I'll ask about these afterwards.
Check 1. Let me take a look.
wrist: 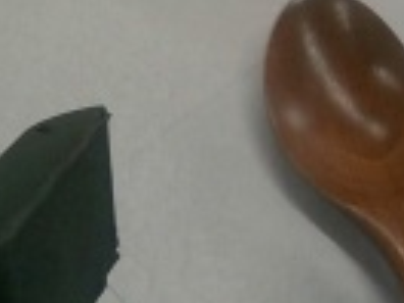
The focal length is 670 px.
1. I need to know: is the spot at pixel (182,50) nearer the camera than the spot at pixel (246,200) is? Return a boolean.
false
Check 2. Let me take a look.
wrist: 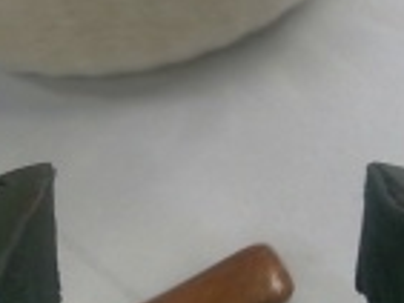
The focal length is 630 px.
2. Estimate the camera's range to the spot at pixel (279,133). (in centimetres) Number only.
17.4
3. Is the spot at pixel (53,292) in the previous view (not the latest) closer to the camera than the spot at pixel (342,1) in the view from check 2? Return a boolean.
true
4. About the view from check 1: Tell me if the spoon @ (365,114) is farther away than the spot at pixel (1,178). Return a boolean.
true
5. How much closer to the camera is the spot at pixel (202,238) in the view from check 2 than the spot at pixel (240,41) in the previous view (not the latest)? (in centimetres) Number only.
4.0
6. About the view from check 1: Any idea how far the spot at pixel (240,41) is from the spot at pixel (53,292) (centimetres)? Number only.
13.1
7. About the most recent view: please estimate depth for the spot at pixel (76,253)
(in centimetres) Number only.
15.8
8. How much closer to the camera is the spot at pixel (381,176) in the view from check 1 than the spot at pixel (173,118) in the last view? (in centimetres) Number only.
2.4
